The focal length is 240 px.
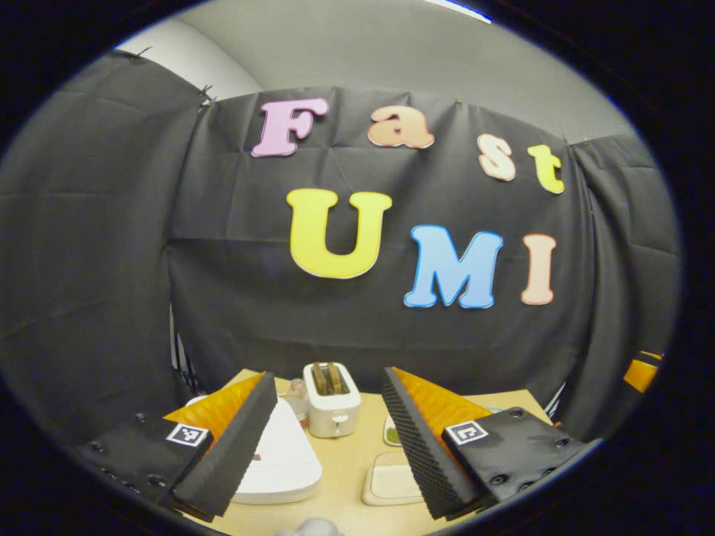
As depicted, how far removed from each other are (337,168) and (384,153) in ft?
0.64

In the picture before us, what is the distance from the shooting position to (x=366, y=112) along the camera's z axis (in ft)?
2.62

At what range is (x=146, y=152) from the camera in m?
0.54

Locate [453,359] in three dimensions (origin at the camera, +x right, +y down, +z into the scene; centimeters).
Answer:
(38.9, 40.5, 82.4)

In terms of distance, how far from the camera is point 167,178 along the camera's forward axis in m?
0.68

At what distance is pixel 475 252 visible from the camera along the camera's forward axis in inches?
31.59

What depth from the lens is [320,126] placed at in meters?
0.80

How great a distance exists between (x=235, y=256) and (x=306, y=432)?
718 millimetres

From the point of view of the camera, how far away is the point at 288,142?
0.79 metres

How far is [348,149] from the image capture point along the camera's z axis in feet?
2.62

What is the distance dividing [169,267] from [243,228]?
1.319 feet

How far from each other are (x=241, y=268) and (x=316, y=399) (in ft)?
1.87

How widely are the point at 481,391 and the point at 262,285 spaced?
3.504ft

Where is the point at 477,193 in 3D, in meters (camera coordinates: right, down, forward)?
(0.472, -0.322, 0.801)

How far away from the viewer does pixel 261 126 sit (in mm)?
785

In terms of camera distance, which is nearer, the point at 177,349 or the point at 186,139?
the point at 186,139

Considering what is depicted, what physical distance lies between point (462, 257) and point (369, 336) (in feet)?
1.52

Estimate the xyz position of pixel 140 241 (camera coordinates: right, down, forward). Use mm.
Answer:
(-793, -119, 600)

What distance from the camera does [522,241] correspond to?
804mm
